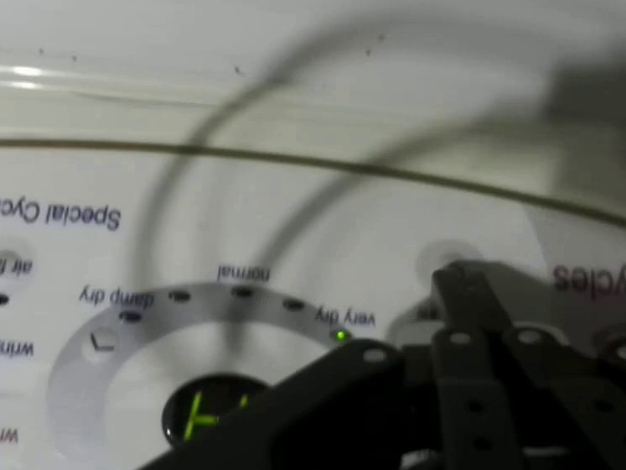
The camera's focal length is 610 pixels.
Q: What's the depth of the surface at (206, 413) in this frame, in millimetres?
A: Around 172 millimetres.
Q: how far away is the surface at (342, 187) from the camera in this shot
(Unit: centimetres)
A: Around 18.6 centimetres.
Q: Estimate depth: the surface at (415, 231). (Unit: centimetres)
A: Around 18.3 centimetres.
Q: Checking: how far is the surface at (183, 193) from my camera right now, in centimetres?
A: Around 18.5 centimetres.
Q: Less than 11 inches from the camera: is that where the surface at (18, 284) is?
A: Yes.
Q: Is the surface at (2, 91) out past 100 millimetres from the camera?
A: Yes.
